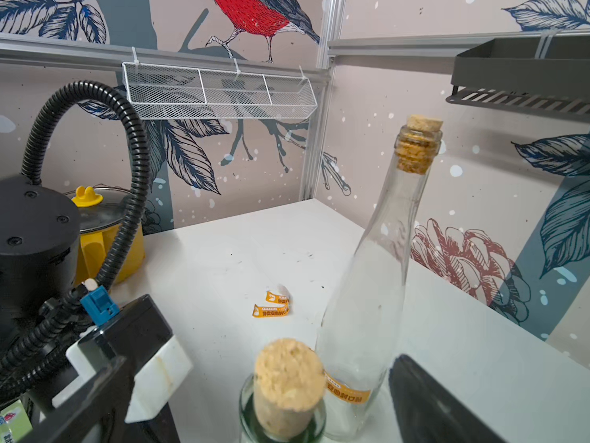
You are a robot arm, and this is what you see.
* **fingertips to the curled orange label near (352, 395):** 0.225 meters
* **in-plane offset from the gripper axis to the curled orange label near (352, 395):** right 0.089 meters, down 0.180 meters
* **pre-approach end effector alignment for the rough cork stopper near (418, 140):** right 0.108 meters, up 0.049 meters
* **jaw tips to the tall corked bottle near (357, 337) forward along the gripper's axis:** 0.111 meters
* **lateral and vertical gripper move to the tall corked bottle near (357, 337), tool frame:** right 0.086 meters, down 0.114 meters
